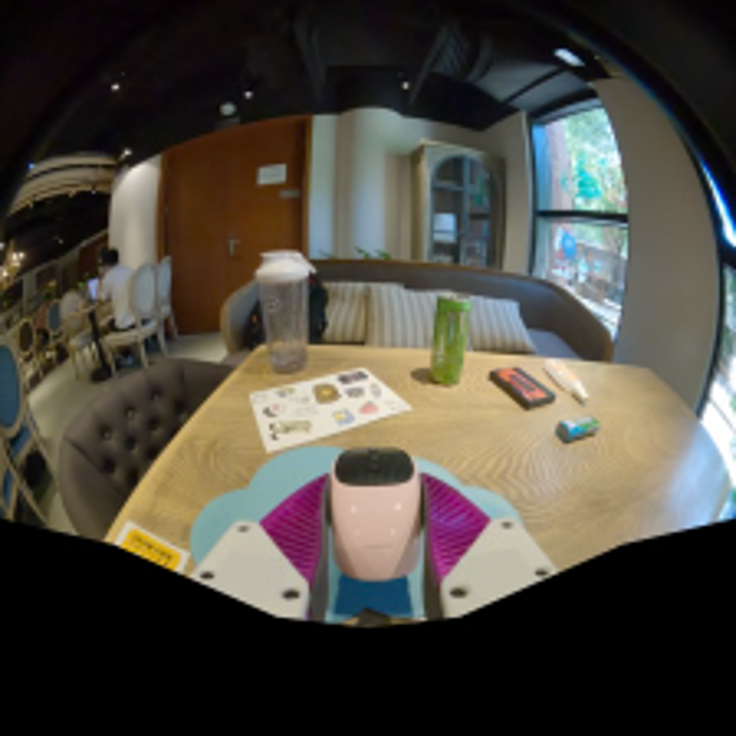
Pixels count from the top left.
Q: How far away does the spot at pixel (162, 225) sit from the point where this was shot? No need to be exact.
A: The depth is 2.34 meters.
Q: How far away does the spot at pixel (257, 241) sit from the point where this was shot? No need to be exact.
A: The depth is 2.69 meters.
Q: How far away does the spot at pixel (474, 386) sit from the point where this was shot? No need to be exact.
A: The depth is 0.49 meters.
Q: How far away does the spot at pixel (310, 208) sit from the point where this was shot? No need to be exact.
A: The depth is 2.51 meters.
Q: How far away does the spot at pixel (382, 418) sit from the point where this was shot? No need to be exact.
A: The depth is 0.40 meters.
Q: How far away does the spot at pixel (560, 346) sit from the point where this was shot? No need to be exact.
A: The depth is 1.19 meters.
